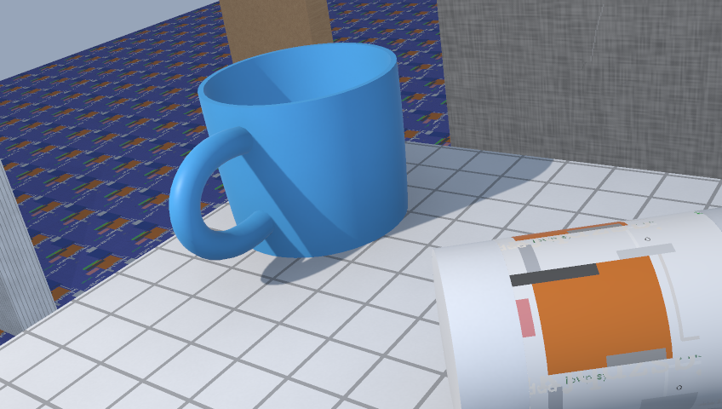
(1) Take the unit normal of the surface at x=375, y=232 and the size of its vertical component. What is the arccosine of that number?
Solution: Approximately 85 deg.
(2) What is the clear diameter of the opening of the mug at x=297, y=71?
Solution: Approximately 7.1 cm.
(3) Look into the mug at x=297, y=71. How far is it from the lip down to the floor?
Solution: Approximately 5.7 cm.
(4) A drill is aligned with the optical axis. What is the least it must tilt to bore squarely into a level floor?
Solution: Approximately 64 deg.
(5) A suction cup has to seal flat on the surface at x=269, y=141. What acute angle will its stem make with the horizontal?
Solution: Approximately 1 deg.
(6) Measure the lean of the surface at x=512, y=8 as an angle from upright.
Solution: Approximately 0 deg.
